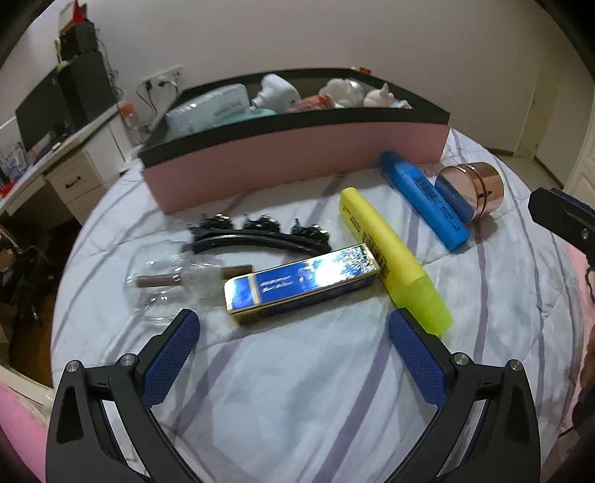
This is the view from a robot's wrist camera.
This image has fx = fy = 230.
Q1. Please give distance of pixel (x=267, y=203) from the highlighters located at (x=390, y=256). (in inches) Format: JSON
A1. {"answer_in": 4}

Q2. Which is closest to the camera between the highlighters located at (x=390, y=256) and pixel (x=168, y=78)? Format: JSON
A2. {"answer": "highlighters located at (x=390, y=256)"}

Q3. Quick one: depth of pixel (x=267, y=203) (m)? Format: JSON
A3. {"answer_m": 0.17}

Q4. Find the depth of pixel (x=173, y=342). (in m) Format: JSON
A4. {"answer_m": 0.08}

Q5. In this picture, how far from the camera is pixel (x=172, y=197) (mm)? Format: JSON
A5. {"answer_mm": 159}

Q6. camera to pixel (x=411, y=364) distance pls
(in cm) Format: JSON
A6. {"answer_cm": 8}

